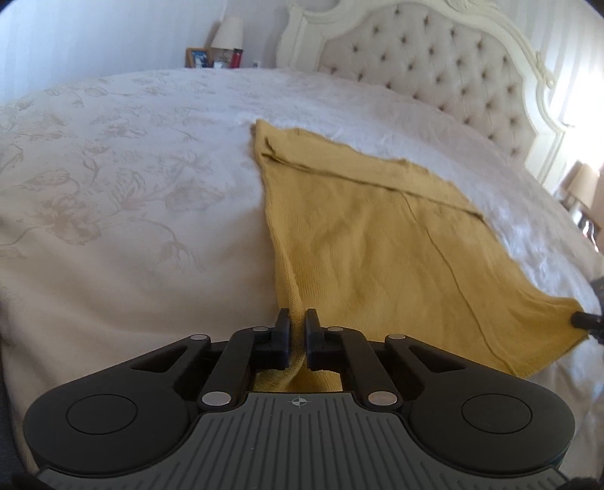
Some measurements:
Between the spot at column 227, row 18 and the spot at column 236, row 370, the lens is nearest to the spot at column 236, row 370.
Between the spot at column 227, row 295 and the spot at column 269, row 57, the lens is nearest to the spot at column 227, row 295.
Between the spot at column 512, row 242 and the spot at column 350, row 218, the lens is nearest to the spot at column 350, row 218.
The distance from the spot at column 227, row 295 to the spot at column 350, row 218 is 17.4 cm.
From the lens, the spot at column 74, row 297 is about 14.1 cm away.
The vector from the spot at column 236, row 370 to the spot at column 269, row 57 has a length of 186.5 cm.
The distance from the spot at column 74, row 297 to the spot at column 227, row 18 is 185.8 cm.
